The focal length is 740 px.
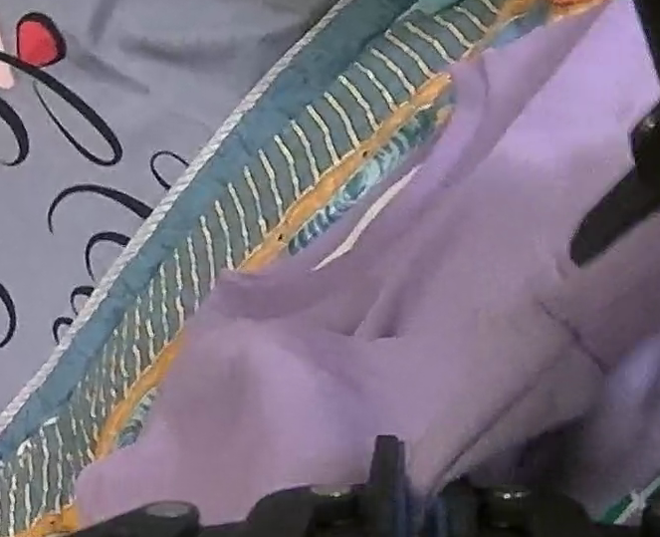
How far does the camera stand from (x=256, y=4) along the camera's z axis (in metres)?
0.541

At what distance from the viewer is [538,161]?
0.252 meters

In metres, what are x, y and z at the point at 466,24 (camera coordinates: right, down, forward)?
(0.079, -0.145, 0.423)

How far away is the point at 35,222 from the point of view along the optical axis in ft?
1.881

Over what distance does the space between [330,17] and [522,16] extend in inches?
7.56

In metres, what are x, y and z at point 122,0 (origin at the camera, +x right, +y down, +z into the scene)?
(-0.163, -0.205, 0.536)

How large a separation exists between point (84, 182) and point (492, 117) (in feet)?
1.256

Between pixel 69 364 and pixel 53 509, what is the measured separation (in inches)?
5.34

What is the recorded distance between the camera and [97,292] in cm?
58.0

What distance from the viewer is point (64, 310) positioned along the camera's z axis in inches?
23.20

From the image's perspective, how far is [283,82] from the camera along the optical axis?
0.542m

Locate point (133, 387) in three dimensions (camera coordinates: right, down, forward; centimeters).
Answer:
(-12.2, 7.2, 44.6)

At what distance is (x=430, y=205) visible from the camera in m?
0.284

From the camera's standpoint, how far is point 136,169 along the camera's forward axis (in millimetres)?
567

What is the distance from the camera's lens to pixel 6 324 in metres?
0.590
